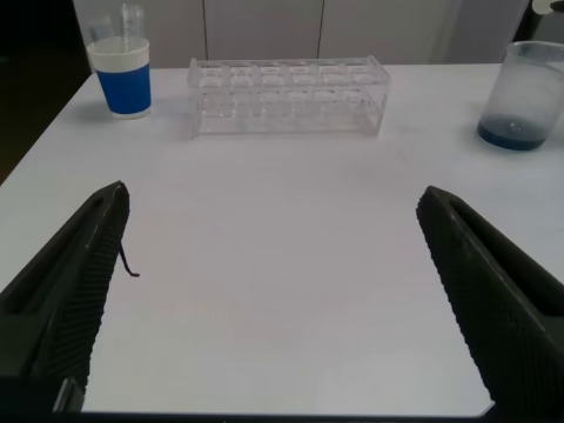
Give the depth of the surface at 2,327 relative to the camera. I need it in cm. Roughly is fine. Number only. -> 6
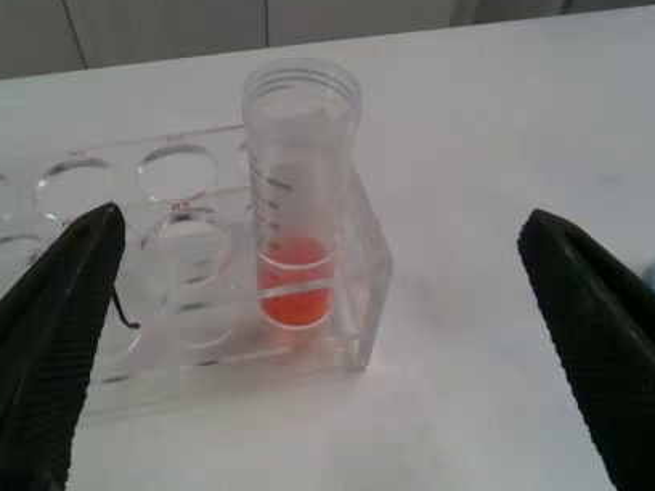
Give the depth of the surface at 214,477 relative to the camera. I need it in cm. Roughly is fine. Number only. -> 18
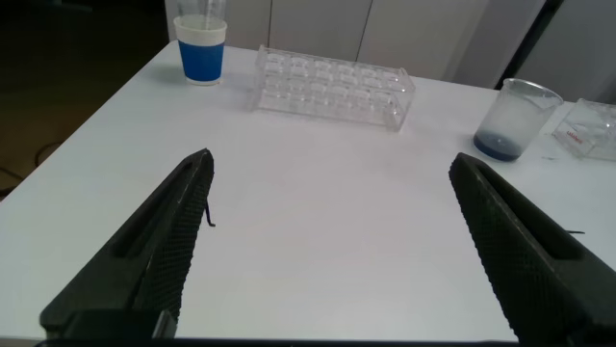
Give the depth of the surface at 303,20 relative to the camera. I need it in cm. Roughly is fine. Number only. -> 128
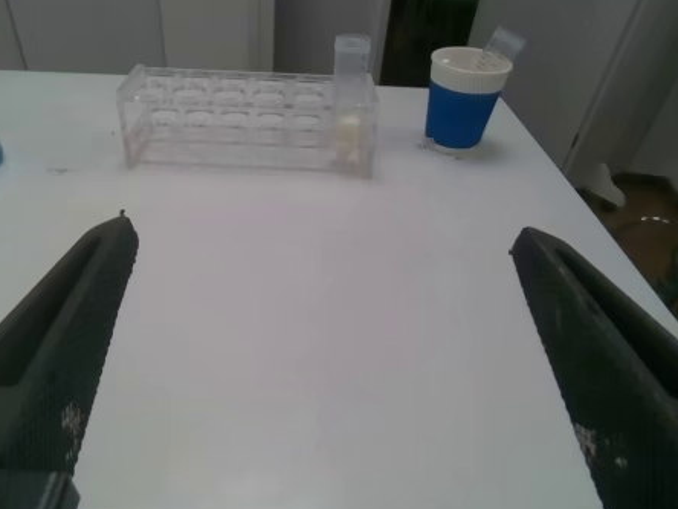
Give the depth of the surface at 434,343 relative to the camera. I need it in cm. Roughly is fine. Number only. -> 33
